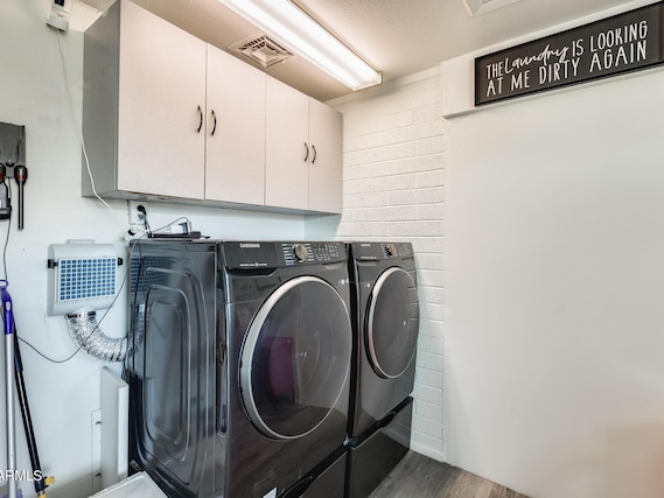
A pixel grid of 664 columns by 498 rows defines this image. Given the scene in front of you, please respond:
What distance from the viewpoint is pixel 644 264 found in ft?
5.16

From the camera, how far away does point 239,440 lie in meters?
1.12

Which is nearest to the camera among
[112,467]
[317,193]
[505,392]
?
[112,467]

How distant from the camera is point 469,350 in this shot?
2.05 m

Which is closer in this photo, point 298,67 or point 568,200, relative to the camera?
point 568,200

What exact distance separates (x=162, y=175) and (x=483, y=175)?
5.81ft

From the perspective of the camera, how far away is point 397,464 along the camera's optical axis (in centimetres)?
208

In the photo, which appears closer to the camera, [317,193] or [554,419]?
[554,419]

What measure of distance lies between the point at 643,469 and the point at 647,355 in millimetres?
551

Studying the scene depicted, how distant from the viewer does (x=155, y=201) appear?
1831mm

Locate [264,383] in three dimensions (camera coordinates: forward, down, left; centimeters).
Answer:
(116, 47, 24)

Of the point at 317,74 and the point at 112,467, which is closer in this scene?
the point at 112,467

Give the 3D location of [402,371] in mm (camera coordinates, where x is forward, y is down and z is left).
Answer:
(2015, 750, -430)

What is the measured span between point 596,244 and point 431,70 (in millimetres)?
1442

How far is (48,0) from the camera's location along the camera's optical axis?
1.51 meters

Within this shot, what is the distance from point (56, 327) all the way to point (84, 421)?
19.6 inches

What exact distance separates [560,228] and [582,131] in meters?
0.51

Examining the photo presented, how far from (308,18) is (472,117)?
3.68ft

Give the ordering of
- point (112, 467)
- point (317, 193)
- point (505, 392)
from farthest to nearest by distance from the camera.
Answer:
point (317, 193), point (505, 392), point (112, 467)

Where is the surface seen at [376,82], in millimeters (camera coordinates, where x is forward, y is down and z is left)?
(2208, -1122, -299)

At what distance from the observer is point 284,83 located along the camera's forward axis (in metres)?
2.22

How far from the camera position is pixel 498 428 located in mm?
1949

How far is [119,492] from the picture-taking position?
139 centimetres
